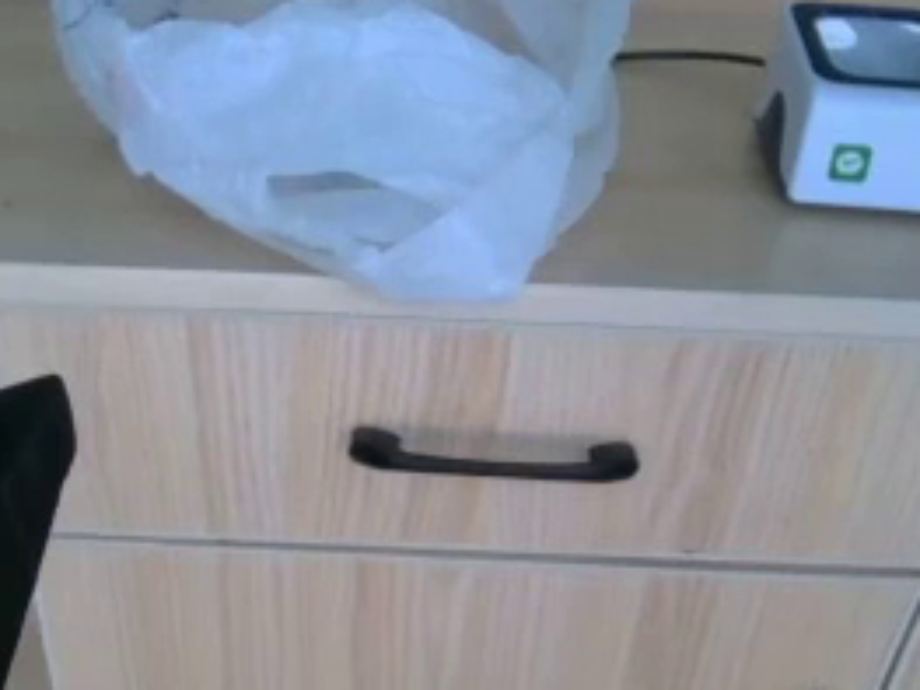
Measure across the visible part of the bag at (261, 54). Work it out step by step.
Actual span ≈ 22.4 cm
Endpoints: (64, 54), (613, 54)
Span in pixels = 613 − 64 = 549 px
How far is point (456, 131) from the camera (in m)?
0.433
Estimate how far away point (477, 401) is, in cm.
51.3
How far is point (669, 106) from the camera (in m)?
0.649
